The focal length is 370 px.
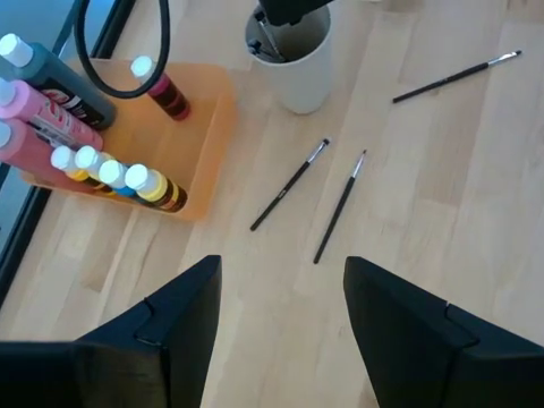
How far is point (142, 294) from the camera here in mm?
442

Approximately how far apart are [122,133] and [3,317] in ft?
1.001

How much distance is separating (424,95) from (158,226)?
1.171 ft

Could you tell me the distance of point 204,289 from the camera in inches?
3.16

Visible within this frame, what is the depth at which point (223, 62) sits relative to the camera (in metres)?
0.509

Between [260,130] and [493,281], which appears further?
[260,130]

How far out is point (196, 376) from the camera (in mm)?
78

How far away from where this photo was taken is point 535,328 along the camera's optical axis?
348 mm

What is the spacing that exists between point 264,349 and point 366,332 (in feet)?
1.079

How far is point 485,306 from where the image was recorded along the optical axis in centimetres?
36.1

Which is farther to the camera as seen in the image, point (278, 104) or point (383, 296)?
point (278, 104)

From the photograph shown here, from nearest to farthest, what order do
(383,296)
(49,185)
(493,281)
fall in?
(383,296) → (493,281) → (49,185)

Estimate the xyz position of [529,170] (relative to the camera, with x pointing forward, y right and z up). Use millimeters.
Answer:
(386, 260, 34)

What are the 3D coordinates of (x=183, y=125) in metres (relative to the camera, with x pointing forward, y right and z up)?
(0.496, -0.123, 0.108)

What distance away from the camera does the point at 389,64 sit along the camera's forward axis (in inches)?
17.81

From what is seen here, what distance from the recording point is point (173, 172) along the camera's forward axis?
0.479 metres

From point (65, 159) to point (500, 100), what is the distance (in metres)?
0.485

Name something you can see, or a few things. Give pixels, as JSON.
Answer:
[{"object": "bottle-filled translucent orange tray", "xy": [205, 135]}]
